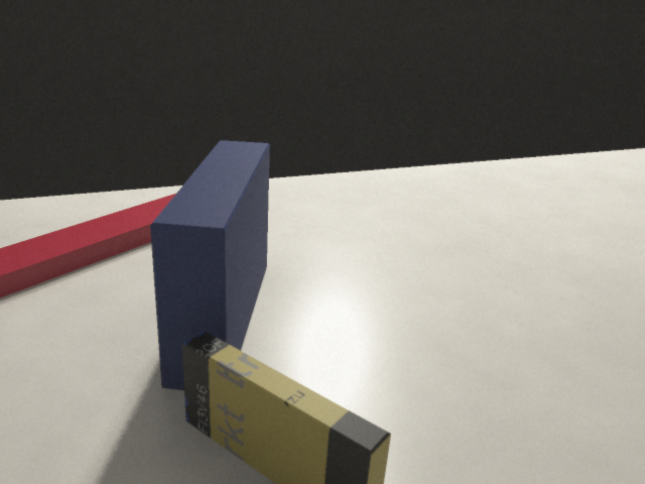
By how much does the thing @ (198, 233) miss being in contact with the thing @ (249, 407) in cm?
~0.8cm

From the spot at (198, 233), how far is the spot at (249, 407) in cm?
~6.5cm

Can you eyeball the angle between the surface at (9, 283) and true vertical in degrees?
~0 deg

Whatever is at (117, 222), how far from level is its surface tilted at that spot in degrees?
~0 deg

